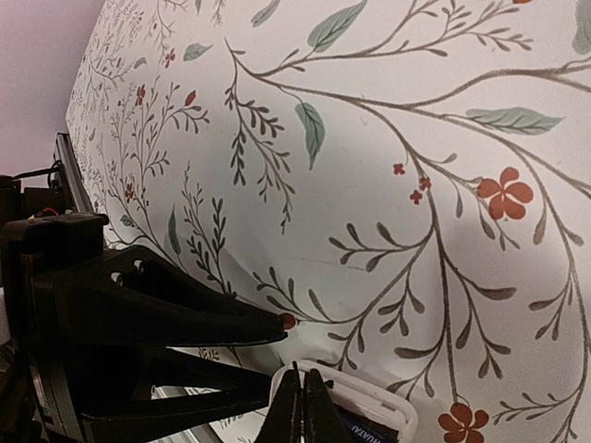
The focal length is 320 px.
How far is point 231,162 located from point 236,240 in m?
0.036

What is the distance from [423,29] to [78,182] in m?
0.404

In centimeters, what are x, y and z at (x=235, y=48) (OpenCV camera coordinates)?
(-3.2, -8.8, 14.4)

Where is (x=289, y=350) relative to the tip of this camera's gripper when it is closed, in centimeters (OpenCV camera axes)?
(-0.4, 0.1, 2.7)

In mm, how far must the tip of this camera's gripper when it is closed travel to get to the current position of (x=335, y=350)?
20

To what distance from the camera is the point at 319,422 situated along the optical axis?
6.4 centimetres

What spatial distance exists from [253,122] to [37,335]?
12.2 cm

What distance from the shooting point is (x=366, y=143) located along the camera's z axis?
10.1 centimetres

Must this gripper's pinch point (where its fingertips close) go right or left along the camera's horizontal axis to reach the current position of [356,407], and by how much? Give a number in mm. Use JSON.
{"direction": "right", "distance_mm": 18}

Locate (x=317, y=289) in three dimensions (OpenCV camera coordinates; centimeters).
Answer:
(0.7, 2.5, 11.3)

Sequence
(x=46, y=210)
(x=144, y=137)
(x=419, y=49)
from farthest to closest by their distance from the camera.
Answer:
(x=46, y=210)
(x=144, y=137)
(x=419, y=49)

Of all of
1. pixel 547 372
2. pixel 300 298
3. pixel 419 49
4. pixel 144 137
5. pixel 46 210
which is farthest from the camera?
pixel 46 210

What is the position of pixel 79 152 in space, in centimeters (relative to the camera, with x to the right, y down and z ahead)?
(-27.8, -8.6, 33.2)

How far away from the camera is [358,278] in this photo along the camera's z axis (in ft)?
0.337

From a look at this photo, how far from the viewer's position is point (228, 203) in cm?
14.3

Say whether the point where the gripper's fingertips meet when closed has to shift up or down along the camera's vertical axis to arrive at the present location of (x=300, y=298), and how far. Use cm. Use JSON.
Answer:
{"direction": "up", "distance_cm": 2.2}

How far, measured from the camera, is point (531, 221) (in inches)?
2.74

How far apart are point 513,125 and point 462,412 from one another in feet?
0.289

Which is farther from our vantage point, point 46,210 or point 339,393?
point 46,210

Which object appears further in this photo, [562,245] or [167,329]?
[167,329]

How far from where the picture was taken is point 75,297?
3.07 inches

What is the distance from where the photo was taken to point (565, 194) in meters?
0.063

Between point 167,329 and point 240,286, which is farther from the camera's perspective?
point 240,286

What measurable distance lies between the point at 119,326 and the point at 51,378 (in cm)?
3.9

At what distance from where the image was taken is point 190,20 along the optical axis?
0.176 m

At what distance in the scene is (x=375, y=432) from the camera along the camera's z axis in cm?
8.1

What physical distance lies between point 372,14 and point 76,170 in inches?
16.02
